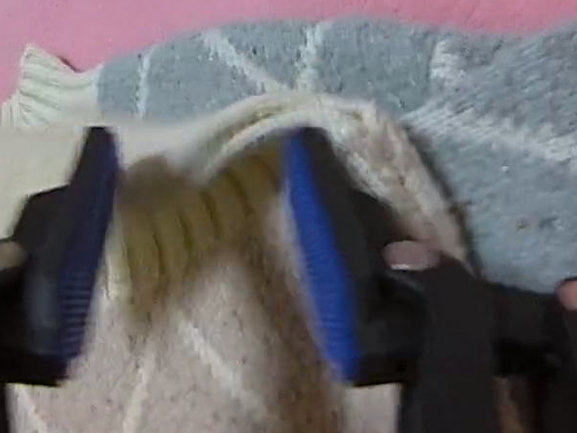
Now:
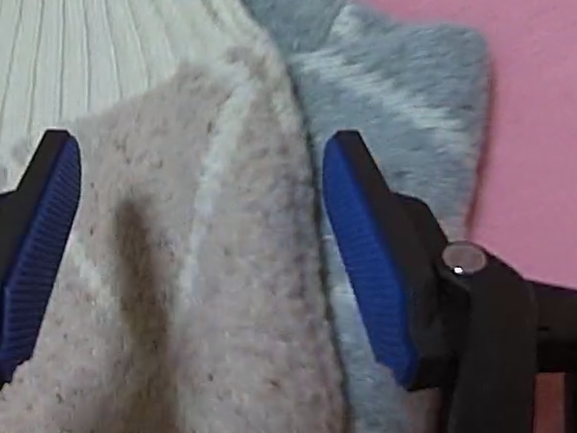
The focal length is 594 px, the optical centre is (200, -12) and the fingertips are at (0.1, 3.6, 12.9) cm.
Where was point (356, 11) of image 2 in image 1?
[450, 45]
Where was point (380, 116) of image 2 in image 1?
[508, 161]
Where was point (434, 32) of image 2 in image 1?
[540, 47]
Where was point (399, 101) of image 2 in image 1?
[525, 138]
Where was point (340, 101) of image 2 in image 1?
[461, 155]
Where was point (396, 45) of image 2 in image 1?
[504, 77]
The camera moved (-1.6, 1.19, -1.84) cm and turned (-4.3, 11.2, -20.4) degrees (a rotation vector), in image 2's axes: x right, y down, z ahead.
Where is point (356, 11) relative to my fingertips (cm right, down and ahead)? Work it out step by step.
Match in image 1: (450, 45)
Lens distortion: too large to triangulate
Depth ~ 15.8 cm
Right of the camera = (x - centre x) * depth / focal length = (356 - 200) * 15.8 / 594 = 4.1 cm
Down from the camera = (y - centre y) * depth / focal length = (11 - (-12)) * 15.8 / 594 = 0.6 cm
From the fingertips = (right, down, depth) - fingertips = (4.1, 0.6, 15.8) - (0.1, 3.6, 12.9) = (4.0, -3.0, 2.9) cm
If I closed now, would that point be between the fingertips? no
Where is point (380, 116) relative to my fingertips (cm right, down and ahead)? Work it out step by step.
Match in image 1: (508, 161)
Lens distortion: too large to triangulate
Depth ~ 13.6 cm
Right of the camera ~ 4.3 cm
Down from the camera ~ 3.1 cm
From the fingertips = (right, down, depth) - fingertips = (4.3, 3.1, 13.6) - (0.1, 3.6, 12.9) = (4.2, -0.5, 0.7) cm
If I closed now, would that point be between the fingertips? maybe
